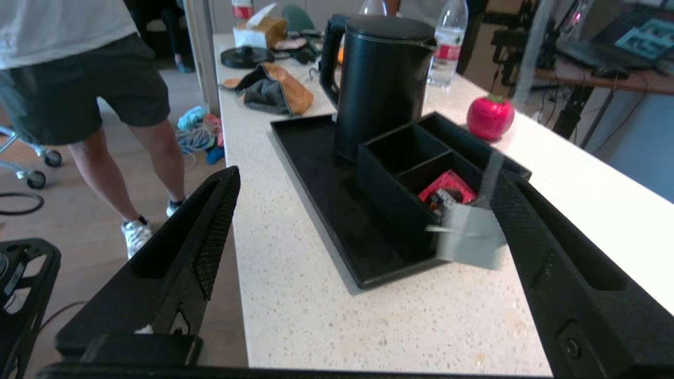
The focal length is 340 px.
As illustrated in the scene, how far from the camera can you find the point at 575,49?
1249 mm

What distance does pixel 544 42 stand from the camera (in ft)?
3.646

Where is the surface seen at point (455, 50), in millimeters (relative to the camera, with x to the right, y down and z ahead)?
(266, -313, 759)

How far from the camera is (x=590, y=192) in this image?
0.479 meters

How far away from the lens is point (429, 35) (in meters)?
0.424

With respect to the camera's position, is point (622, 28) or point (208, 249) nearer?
point (208, 249)

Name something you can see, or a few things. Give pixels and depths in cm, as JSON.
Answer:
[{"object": "red sachet", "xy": [447, 184], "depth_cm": 39.4}, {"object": "black tray", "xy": [316, 174], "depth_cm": 48.4}]

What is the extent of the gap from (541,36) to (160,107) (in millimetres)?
1305

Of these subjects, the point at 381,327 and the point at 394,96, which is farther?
the point at 394,96

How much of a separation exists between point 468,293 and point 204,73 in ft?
7.532

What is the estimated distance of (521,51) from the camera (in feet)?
3.815

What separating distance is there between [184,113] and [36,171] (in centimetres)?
97.3

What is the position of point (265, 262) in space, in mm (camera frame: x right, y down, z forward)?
(-76, 77, 353)

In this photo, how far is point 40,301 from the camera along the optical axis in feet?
1.264

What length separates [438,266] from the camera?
0.361m

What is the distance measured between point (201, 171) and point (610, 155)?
6.657ft

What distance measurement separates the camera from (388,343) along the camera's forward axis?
0.289 metres

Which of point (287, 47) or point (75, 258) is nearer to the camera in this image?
point (287, 47)
